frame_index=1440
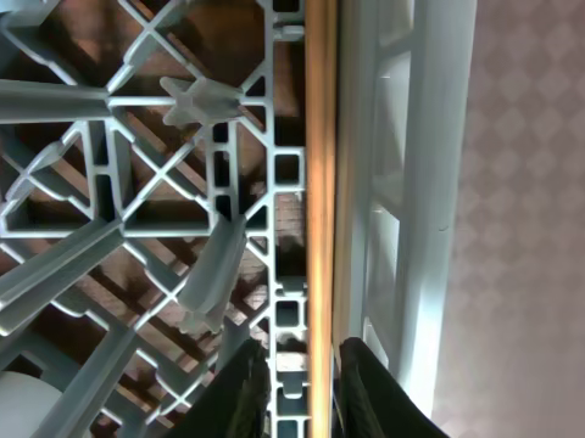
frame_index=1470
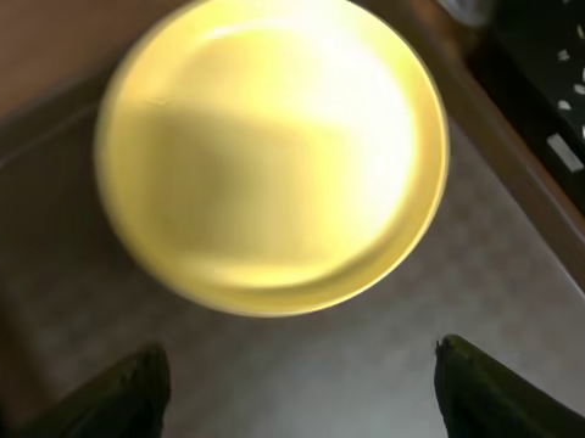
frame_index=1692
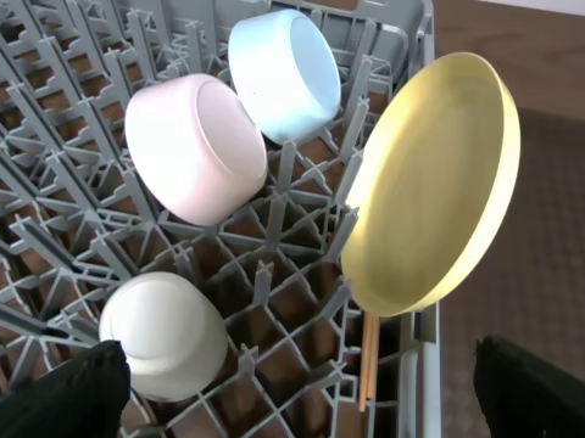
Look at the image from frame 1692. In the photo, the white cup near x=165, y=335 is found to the left of the gripper.
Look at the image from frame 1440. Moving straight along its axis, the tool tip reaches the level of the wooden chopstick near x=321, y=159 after 3.1 in.
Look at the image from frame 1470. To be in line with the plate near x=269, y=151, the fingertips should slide 0.6 in to the left.
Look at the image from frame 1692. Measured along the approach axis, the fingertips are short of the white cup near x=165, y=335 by 3.6 in.
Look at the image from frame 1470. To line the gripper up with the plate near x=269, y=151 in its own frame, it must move 0.3 in up.
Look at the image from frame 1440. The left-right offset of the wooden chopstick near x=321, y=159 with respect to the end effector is 0.4 in to the right.
